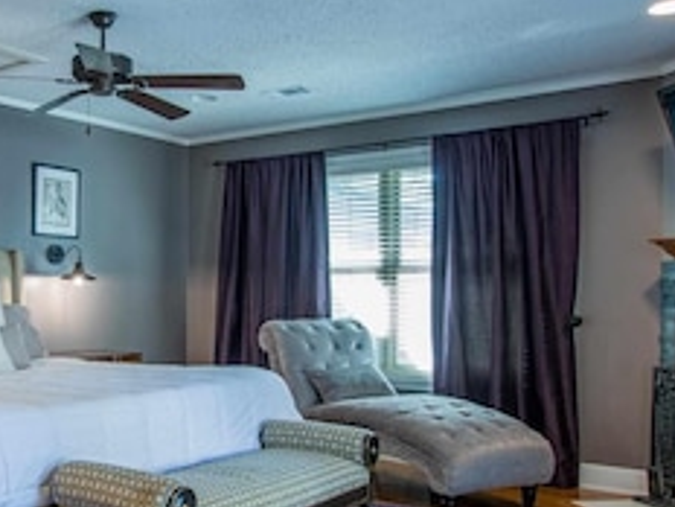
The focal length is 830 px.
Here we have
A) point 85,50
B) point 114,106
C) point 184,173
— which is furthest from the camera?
point 184,173

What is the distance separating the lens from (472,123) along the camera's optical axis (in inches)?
235

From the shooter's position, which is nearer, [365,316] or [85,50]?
[85,50]

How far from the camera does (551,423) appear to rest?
552 cm

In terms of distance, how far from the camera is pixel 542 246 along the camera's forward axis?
5.64 m

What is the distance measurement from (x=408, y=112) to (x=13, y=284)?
3.00 metres

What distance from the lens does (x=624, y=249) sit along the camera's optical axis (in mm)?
5510

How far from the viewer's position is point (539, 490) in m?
5.39

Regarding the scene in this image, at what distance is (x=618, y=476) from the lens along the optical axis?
5.44 m

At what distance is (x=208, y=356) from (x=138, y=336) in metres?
0.68

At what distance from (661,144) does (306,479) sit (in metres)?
3.30

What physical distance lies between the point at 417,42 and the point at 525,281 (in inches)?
71.7

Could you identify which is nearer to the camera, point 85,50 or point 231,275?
point 85,50

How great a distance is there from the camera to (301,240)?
6.49 meters

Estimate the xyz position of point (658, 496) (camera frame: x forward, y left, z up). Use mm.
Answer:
(5147, -1763, -1397)

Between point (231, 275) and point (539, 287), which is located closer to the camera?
point (539, 287)

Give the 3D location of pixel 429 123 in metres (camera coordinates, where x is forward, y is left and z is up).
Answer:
(6.12, -0.58, 0.88)

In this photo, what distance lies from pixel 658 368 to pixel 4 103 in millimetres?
4357

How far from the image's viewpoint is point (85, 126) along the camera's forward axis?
604 centimetres

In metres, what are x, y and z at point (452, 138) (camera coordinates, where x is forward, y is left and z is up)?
(5.94, -0.71, 0.76)

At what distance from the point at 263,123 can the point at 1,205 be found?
2.15 metres

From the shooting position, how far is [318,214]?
6.44 metres

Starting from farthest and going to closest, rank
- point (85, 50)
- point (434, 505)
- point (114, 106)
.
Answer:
point (114, 106)
point (434, 505)
point (85, 50)
